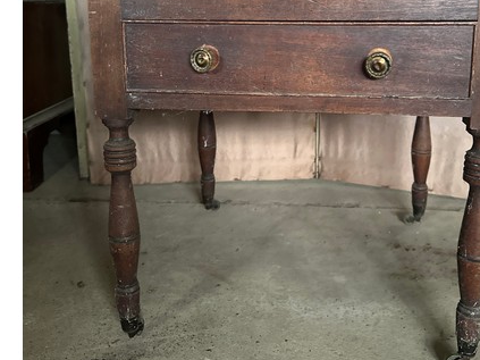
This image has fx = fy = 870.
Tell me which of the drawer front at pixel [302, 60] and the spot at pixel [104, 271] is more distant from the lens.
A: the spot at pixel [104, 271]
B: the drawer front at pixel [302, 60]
A

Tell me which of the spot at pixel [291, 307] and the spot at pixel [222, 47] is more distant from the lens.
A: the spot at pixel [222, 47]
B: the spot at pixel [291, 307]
B

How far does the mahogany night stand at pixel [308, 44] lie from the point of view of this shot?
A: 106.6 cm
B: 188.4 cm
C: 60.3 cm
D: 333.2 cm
A

